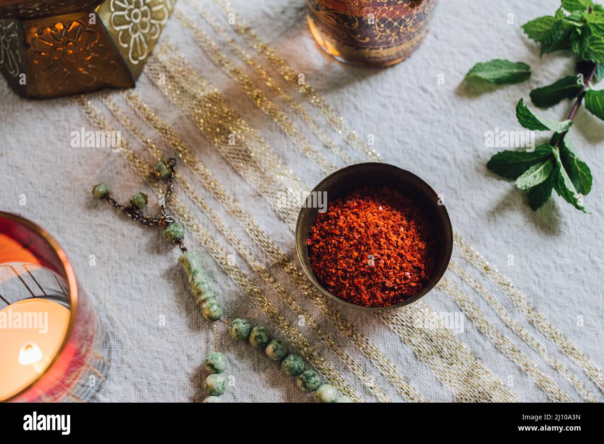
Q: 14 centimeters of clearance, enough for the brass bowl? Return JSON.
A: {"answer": true}
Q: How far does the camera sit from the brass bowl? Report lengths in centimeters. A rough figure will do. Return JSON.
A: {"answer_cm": 38}
